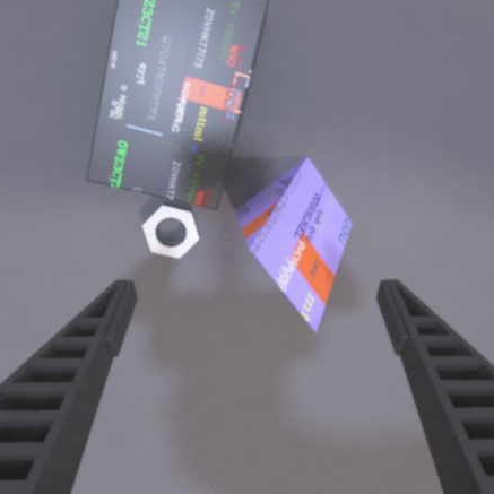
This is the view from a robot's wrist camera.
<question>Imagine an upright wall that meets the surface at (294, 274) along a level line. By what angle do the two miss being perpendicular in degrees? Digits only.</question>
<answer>53</answer>
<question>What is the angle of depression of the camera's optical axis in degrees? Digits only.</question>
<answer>71</answer>
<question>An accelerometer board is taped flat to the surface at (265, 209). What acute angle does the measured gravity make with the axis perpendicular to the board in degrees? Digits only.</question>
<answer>90</answer>
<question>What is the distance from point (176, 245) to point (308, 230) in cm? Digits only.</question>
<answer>7.0</answer>
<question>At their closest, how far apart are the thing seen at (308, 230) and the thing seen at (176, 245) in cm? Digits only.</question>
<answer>2.2</answer>
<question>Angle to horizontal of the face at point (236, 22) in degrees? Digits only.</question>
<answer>0</answer>
